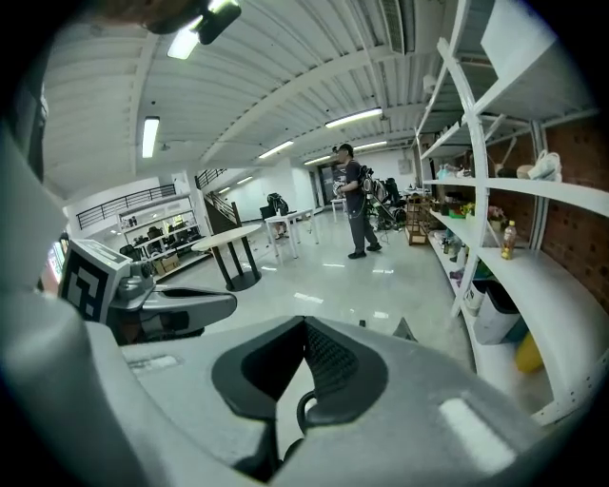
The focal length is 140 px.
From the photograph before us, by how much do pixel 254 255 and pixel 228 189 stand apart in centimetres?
433.2

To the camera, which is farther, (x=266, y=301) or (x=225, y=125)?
(x=225, y=125)

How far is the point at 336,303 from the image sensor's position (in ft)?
4.324

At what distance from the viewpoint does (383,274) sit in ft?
5.209

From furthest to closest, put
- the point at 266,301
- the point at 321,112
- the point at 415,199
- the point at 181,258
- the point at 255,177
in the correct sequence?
the point at 255,177, the point at 181,258, the point at 321,112, the point at 415,199, the point at 266,301

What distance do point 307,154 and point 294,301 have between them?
18.117 ft

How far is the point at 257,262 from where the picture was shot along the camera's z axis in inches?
106.38

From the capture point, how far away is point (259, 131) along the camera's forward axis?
2.878 m

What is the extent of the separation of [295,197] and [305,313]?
15.365 feet

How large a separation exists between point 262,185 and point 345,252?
14.809 feet

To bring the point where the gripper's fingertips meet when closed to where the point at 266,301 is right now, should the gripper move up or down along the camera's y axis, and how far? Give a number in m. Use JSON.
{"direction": "down", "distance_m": 0.577}

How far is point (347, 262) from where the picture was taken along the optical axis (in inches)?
79.51

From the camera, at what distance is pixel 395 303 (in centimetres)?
113.0

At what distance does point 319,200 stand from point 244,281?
4545 millimetres

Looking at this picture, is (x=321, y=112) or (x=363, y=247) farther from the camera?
(x=321, y=112)

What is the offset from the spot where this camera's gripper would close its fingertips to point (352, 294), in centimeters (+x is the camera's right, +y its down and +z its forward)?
(49.0, 44.7, 129.3)

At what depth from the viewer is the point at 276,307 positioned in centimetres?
142.0

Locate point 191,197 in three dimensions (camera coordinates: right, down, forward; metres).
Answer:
(-3.140, -1.339, 3.271)

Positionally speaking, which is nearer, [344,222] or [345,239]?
[345,239]

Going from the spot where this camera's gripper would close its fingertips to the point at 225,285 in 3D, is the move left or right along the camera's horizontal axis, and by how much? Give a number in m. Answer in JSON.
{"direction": "left", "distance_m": 1.235}

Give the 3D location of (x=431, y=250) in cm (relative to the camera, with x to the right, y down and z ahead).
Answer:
(191.3, 7.4, 178.0)

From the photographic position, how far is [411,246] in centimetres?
203.3

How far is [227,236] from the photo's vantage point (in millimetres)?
1709

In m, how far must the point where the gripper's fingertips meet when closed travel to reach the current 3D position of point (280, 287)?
1.755

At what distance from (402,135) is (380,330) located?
5.885 m

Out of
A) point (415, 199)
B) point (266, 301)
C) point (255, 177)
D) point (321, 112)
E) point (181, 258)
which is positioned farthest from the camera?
point (255, 177)

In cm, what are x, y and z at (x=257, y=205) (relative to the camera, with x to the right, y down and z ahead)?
(-196.8, -163.2, 563.1)
